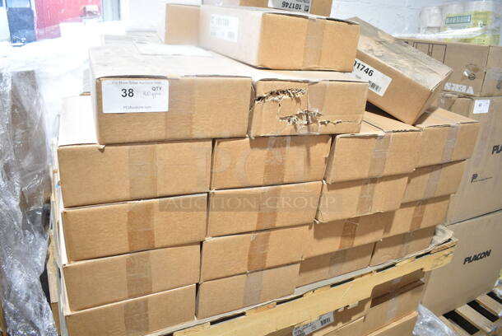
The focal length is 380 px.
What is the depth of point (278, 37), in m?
0.953
